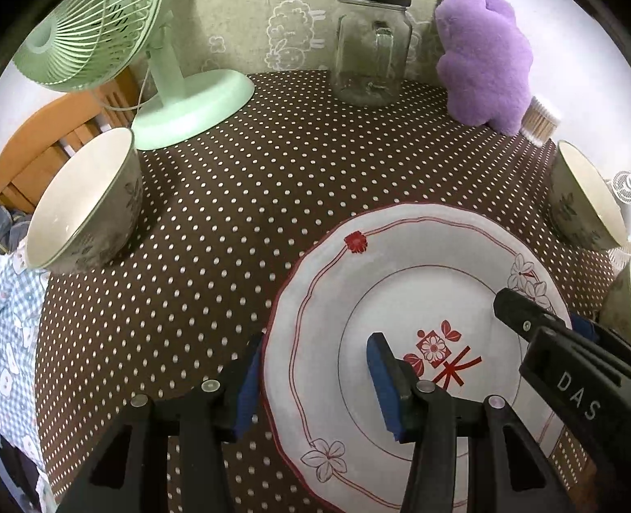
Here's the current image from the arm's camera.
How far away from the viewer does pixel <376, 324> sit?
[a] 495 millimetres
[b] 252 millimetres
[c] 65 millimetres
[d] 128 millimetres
[d] 128 millimetres
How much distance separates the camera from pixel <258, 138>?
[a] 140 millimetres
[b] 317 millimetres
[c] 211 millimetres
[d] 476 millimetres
[c] 211 millimetres
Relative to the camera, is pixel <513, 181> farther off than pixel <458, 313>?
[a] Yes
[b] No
[a] Yes
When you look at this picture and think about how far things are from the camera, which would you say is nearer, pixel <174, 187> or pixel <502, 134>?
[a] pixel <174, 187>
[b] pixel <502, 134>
[a] pixel <174, 187>
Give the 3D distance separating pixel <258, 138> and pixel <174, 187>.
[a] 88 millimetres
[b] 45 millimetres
[a] 88 millimetres
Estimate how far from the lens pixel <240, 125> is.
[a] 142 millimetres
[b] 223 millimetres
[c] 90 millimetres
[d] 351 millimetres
[b] 223 millimetres
